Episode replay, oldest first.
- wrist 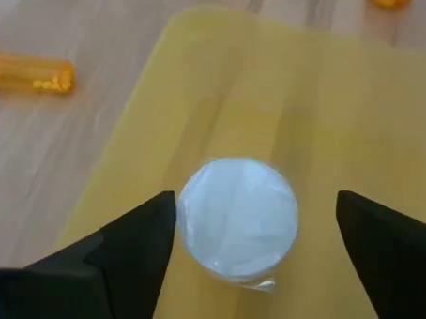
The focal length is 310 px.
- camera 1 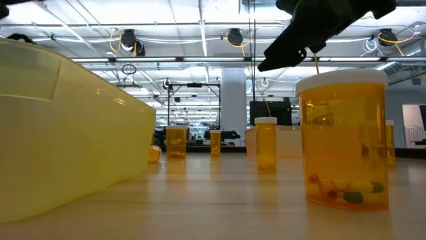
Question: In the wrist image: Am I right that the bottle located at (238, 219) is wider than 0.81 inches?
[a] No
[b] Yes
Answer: b

